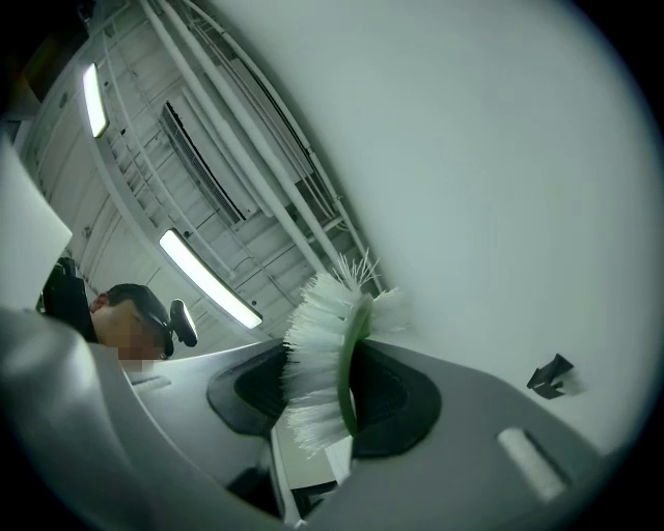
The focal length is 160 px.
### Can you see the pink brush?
no

### Can you see the toilet brush?
yes

